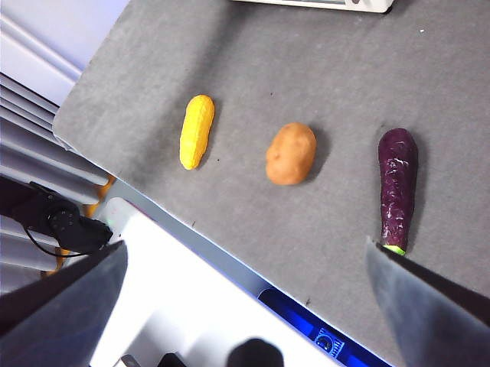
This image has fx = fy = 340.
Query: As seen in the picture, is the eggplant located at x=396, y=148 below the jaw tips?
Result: No.
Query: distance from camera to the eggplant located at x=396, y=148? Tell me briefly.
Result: Roughly 403 millimeters from the viewpoint.
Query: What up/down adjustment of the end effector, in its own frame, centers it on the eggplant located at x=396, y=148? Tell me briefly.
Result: Move the gripper 37 millimeters down.
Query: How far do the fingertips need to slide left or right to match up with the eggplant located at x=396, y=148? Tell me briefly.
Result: My estimate is 170 millimeters right.
